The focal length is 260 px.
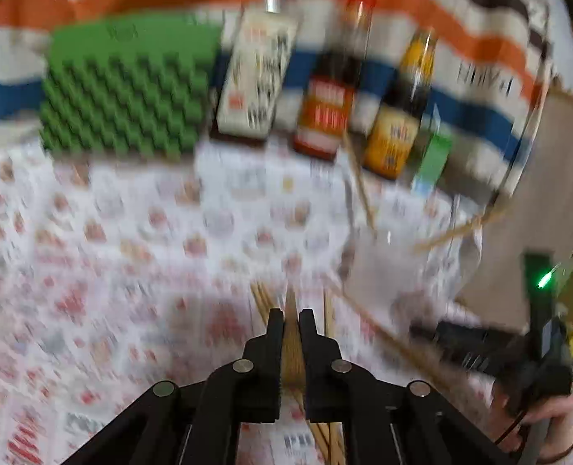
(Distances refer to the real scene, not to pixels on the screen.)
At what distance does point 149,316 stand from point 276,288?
0.516 feet

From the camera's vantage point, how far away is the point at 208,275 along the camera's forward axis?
0.301 metres

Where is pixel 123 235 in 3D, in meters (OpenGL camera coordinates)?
(-0.193, 0.000, -0.261)

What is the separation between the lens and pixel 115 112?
6.82 inches

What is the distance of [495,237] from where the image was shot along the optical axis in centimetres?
38.1

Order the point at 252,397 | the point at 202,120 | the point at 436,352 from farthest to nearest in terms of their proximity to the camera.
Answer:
the point at 436,352, the point at 202,120, the point at 252,397

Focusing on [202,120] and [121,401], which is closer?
[121,401]

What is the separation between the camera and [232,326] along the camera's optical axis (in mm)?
244

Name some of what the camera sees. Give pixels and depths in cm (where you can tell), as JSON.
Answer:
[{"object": "yellow-labelled bottle", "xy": [397, 135], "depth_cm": 30.1}, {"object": "wooden chopstick", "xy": [292, 347]}, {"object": "printed tablecloth", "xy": [101, 264], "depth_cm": 25.5}, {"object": "white-labelled bottle", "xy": [258, 76], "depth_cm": 23.7}, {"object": "small green carton", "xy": [433, 164], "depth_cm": 33.5}, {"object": "green ridged box", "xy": [131, 89], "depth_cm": 16.7}]

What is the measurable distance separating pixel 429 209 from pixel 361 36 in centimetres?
27.4

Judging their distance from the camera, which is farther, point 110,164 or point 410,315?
point 410,315

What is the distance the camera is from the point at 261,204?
29.2cm

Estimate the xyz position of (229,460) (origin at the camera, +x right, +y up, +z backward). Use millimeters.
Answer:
(-13, -49, -38)

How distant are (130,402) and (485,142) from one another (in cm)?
52.6

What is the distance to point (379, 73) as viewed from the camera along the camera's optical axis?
285 mm

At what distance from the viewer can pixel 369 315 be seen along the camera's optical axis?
1.025 feet

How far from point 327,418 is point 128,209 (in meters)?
0.277

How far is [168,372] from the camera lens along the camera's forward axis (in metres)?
0.176
